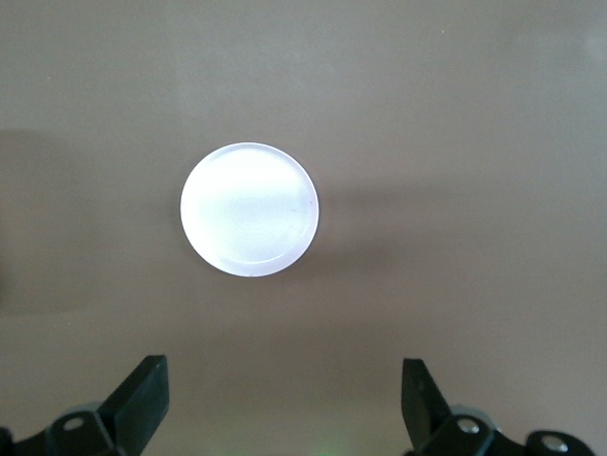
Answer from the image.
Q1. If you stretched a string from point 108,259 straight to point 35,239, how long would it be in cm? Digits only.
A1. 10.1

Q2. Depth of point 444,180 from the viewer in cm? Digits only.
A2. 55.3

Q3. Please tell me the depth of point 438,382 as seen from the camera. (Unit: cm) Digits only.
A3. 63.4

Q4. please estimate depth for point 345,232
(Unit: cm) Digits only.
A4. 56.8

